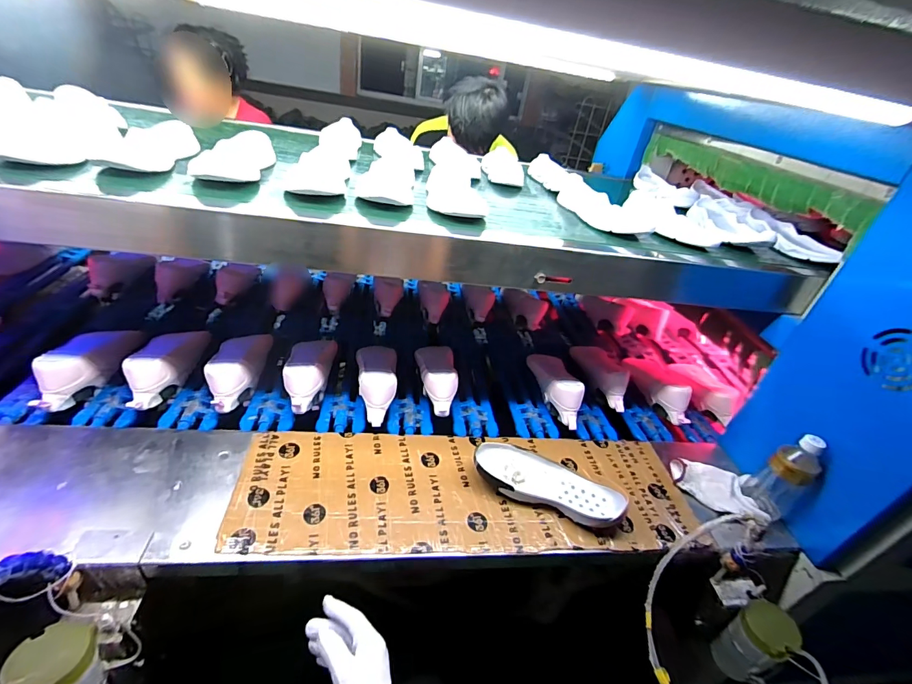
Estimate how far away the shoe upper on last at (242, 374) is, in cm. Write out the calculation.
Opposite edges: (251, 335), (220, 413)
True size ≈ 17.7 cm
Size in pixels = √((251 − 220)² + (413 − 335)²) = 84 px
Focal length ≈ 420 px
Depth = focal length × true size / size in pixels = 420 × 17.7 / 84 = 88.5 cm
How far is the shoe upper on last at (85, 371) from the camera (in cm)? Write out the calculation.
Opposite edges: (31, 402), (141, 344)
True size ≈ 25.0 cm
Size in pixels = √((141 − 31)² + (402 − 344)²) = 124 px
Depth = focal length × true size / size in pixels = 420 × 25.0 / 124 = 84.7 cm
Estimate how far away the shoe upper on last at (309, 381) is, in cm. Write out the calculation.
Opposite edges: (318, 340), (295, 414)
True size ≈ 16.9 cm
Size in pixels = √((318 − 295)² + (414 − 340)²) = 77 px
Depth = focal length × true size / size in pixels = 420 × 16.9 / 77 = 92.2 cm
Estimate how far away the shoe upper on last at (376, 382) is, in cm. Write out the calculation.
Opposite edges: (375, 345), (376, 428)
True size ≈ 18.1 cm
Size in pixels = √((376 − 375)² + (428 − 345)²) = 83 px
Depth = focal length × true size / size in pixels = 420 × 18.1 / 83 = 91.6 cm
